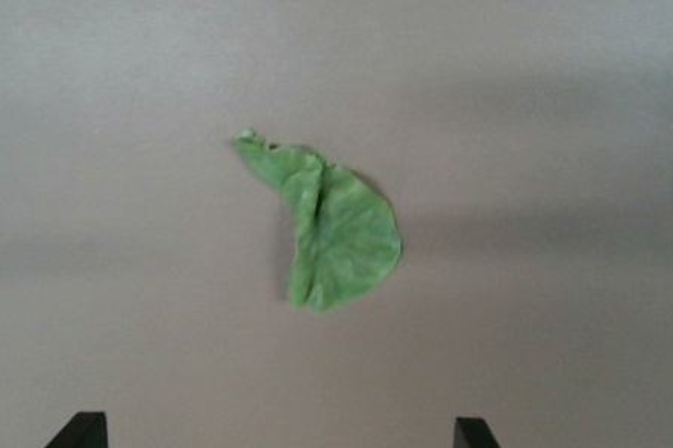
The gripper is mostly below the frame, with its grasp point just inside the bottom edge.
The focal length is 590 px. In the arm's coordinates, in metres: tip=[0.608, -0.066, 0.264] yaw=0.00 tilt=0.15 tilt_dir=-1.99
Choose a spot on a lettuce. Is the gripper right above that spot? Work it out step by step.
Lettuce: at (335, 232)
Going straight down, the gripper lands at: (326, 227)
Gap right in the image ≈ 0.007 m
Gap up in the image ≈ -0.003 m
Image right, in the arm's axes = (cos(yaw), sin(yaw)) = (cos(0.00), sin(0.00)) = (1.000, 0.000)
Image up, in the arm's axes = (-sin(yaw), cos(yaw)) = (0.000, 1.000)
Move = gap right * image right + gap up * image up = 0.007 * (1.000, 0.000) + (-0.003) * (0.000, 1.000) = (0.007, -0.003) m
Target = tip + move = (0.608, -0.066) + (0.007, -0.003) = (0.615, -0.069) m
Distance to move = sqrt(0.007^2 + (-0.003)^2) = 0.008 m
Lined up (within 0.02 m)? 0.008 < 0.02, so yes
